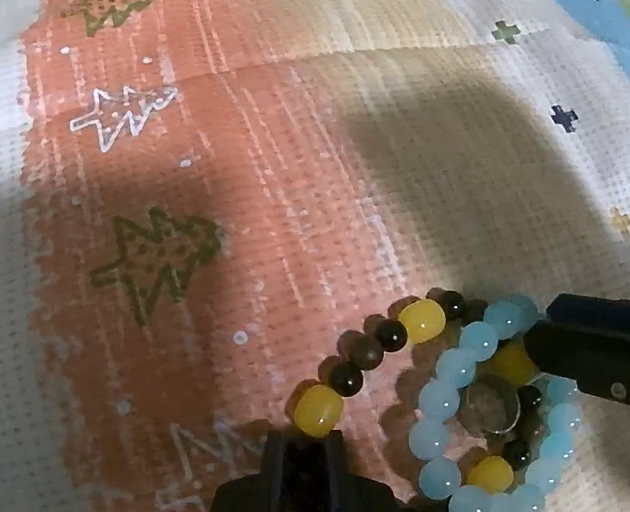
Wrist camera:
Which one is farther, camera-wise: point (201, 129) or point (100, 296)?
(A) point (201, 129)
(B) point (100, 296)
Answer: (A)
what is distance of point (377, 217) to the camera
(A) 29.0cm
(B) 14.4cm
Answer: (B)
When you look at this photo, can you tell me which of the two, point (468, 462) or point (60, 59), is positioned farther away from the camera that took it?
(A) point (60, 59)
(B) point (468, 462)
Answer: (A)
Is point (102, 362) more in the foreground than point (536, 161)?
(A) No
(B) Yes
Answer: (B)
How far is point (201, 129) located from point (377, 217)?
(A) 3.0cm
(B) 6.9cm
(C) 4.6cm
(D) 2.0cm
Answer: (B)
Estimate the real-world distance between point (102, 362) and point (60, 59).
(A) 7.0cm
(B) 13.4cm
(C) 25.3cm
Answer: (B)
